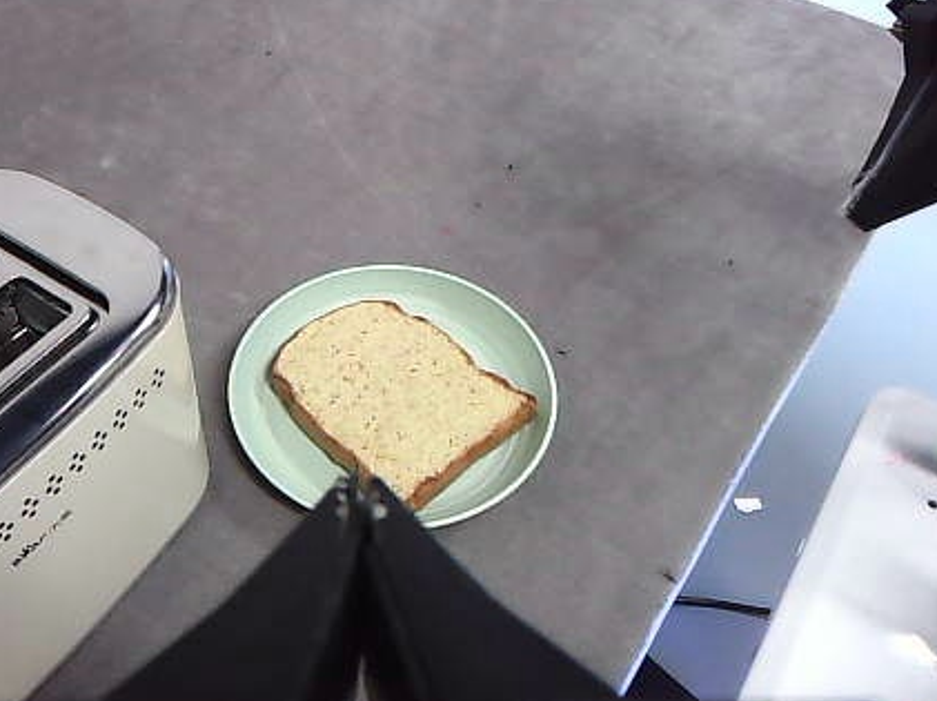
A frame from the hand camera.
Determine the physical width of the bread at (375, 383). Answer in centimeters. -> The breadth of the bread at (375, 383) is about 14.5cm.
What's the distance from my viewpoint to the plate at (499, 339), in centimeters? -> The distance from the camera to the plate at (499, 339) is 67.6cm.
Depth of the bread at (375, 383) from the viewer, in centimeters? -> The bread at (375, 383) has a depth from the camera of 63.4cm.
